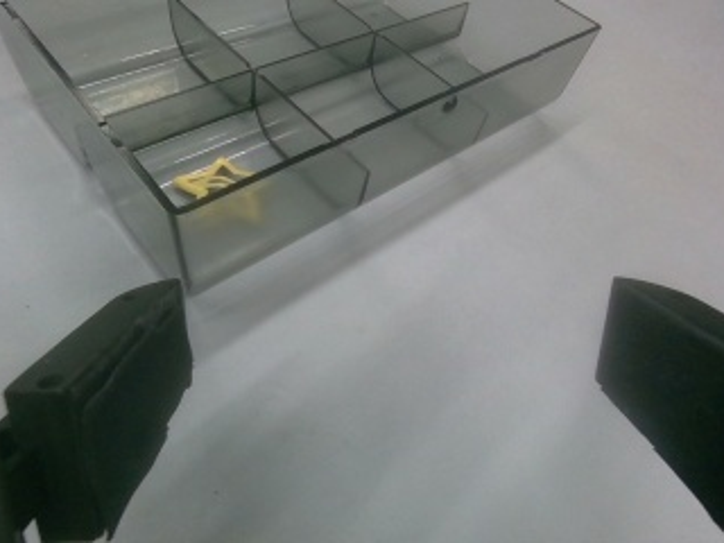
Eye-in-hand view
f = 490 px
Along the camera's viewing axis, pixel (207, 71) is 19.4 centimetres out.
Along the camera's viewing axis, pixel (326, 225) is 16.9 centimetres out.
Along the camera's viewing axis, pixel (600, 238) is 18.9 centimetres out.
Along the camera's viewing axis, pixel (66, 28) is 20.3 centimetres out.
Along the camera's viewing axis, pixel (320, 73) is 19.3 centimetres out.
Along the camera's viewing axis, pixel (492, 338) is 15.5 centimetres out.
